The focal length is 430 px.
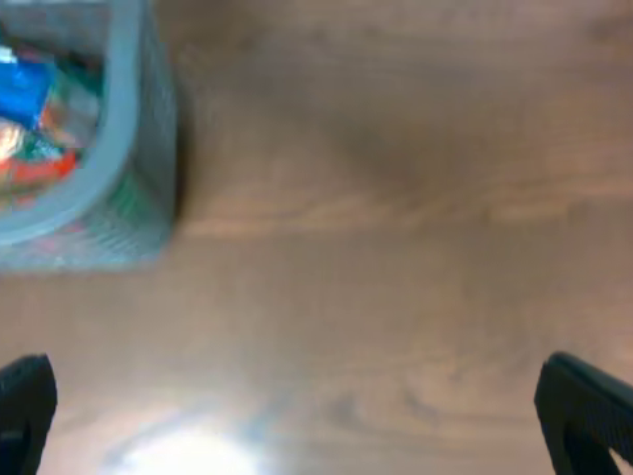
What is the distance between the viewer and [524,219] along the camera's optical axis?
1.706 ft

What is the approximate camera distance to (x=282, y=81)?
0.554m

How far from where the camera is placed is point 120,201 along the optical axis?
0.297 m

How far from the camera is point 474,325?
48.3 cm

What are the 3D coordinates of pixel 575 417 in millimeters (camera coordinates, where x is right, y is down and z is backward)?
(50, 35, -84)

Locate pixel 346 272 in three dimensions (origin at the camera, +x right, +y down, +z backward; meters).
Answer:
(0.033, 0.040, -0.491)

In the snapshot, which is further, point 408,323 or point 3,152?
point 408,323

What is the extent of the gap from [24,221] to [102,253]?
0.511ft

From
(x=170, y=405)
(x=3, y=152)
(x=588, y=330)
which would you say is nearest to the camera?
(x=3, y=152)

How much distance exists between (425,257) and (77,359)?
1.315 ft

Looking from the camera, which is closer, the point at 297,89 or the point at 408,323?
the point at 408,323

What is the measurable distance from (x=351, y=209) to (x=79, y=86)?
0.305 metres

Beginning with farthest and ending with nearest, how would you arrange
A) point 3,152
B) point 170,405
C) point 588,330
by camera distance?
point 588,330 > point 170,405 > point 3,152

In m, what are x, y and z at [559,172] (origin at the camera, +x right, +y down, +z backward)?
(0.303, -0.081, -0.539)

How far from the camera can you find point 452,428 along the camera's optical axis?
453 mm

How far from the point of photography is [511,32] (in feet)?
1.943

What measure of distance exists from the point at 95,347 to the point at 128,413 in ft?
0.259

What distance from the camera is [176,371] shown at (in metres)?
0.452

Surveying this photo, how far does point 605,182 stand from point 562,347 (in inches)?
8.53

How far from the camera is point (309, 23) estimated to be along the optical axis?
1.903 feet

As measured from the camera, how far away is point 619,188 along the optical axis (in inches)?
21.18

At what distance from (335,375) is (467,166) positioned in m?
0.297

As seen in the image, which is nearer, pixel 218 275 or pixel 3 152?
pixel 3 152
